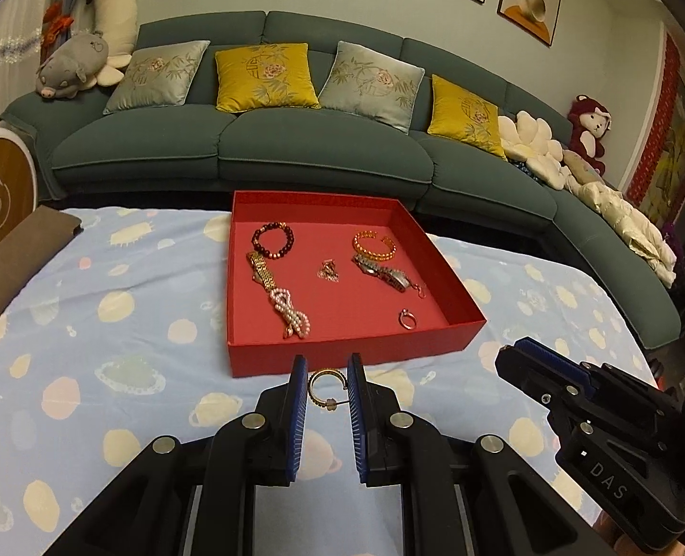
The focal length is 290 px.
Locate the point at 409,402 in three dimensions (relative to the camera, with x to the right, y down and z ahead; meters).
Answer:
(0.060, 0.108, 0.238)

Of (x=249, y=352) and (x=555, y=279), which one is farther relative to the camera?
(x=555, y=279)

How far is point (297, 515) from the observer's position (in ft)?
0.496

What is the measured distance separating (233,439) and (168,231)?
353 millimetres

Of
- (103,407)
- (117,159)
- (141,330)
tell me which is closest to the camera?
(103,407)

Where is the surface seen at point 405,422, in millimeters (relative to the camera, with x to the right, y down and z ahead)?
(18, 40, 74)

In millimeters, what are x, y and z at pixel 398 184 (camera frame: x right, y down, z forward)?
(183, -305, 919)

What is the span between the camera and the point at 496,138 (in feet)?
3.873

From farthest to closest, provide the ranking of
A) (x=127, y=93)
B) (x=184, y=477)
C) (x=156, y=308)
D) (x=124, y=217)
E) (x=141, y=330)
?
(x=127, y=93) > (x=124, y=217) > (x=156, y=308) > (x=141, y=330) > (x=184, y=477)

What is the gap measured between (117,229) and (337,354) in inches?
13.69

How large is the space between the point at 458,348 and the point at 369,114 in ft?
3.676

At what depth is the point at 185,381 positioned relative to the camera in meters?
0.207

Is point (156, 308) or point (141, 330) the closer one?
point (141, 330)

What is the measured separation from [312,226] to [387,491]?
335 mm

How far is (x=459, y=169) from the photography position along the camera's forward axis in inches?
37.39

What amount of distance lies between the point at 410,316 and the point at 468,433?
0.461 ft

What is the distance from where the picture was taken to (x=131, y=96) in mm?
819

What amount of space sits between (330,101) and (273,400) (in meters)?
1.281

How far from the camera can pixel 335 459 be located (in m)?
0.189

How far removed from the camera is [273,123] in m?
0.858

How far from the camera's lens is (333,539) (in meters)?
0.142

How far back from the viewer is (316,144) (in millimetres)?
832

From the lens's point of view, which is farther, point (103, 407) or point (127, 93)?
point (127, 93)
